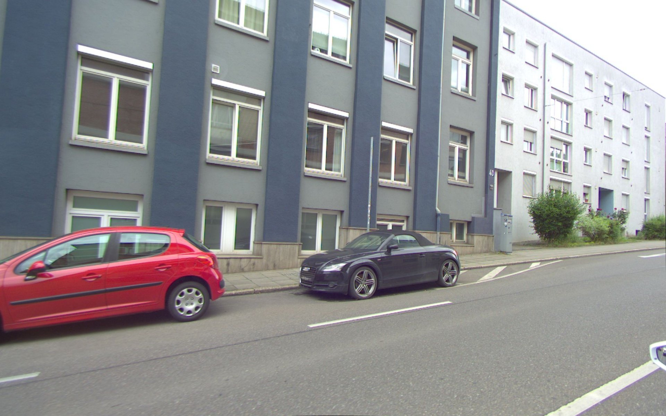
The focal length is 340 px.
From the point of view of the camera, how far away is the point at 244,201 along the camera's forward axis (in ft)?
32.8

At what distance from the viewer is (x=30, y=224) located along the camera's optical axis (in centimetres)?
739

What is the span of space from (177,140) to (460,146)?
38.0 feet

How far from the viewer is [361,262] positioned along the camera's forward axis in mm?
7135

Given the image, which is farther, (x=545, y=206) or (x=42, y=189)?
(x=545, y=206)

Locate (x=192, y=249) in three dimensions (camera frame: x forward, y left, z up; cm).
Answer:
(557, 234, -62)

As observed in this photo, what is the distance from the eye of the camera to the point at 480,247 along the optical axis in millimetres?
15060

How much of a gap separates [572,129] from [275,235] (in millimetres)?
24451

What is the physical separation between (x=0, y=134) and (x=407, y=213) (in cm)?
1163

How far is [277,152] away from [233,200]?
6.29 feet

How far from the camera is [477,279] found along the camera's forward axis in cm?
876

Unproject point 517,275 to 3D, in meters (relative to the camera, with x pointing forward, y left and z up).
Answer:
(9.19, -4.89, -1.69)

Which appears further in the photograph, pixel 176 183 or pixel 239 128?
pixel 239 128

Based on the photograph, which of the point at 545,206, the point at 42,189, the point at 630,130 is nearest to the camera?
the point at 42,189

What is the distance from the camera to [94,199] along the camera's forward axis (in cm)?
842

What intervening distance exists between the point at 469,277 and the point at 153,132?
29.6ft

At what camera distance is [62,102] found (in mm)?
7864

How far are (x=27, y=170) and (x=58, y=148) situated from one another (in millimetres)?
733

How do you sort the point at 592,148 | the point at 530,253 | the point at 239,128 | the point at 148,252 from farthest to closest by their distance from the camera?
the point at 592,148
the point at 530,253
the point at 239,128
the point at 148,252

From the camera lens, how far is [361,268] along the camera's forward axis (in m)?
6.93

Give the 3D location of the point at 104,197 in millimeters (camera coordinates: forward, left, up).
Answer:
(8415, 5696, 320)

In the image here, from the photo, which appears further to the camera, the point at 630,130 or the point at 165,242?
the point at 630,130

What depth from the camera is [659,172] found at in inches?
1291
